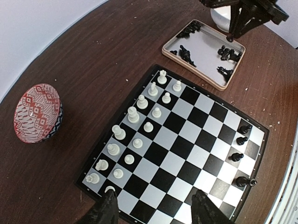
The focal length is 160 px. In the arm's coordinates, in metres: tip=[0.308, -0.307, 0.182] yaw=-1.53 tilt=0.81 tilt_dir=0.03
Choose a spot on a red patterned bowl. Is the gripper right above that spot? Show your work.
Red patterned bowl: at (37, 112)
Where the gripper would land: (153, 185)
Offset right in the picture ≈ -0.250 m
Offset up in the picture ≈ 0.124 m
Picture right, in the arm's axes = (cos(yaw), sin(yaw)) = (cos(-1.53), sin(-1.53)) = (0.041, -0.999)
Picture up, in the arm's axes = (-sin(yaw), cos(yaw)) = (0.999, 0.041)
Move = offset right · picture right + offset up · picture up = -0.250 · (0.041, -0.999) + 0.124 · (0.999, 0.041) = (0.114, 0.255) m
Target = tip + move = (0.308, -0.307) + (0.114, 0.255) = (0.422, -0.052) m
Length of the move = √(0.114² + 0.255²) = 0.279 m
Lined up (within 0.02 m)? 0.279 ≥ 0.02, so no
